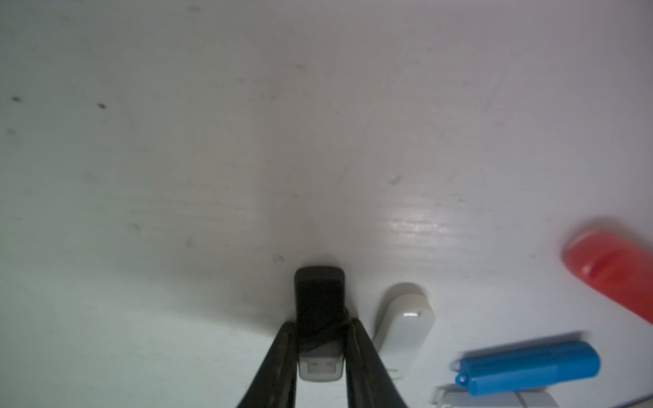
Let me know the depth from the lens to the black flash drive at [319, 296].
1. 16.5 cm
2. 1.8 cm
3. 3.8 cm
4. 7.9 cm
4
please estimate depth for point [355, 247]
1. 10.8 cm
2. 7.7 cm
2
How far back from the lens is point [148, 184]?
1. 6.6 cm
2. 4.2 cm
1
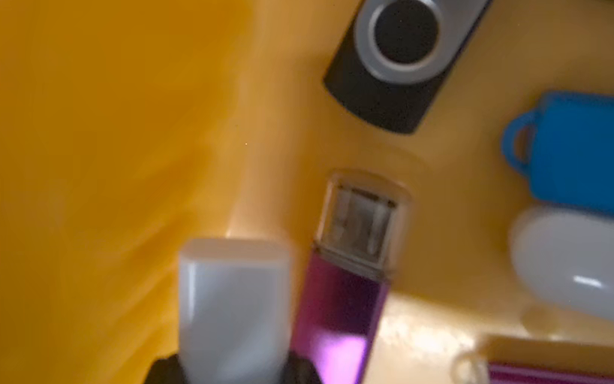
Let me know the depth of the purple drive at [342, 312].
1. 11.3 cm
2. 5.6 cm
1
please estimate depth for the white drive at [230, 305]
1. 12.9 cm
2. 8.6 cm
2
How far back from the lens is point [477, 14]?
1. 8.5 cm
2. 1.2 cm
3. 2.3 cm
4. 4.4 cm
1
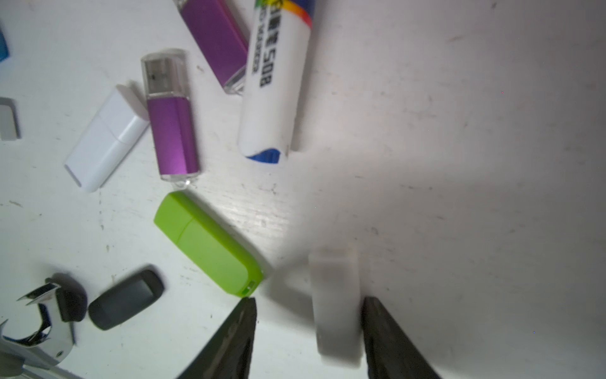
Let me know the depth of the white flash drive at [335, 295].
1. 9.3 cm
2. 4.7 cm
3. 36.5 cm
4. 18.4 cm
1
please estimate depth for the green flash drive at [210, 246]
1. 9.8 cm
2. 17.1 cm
1
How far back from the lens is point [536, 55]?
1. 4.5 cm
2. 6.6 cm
2
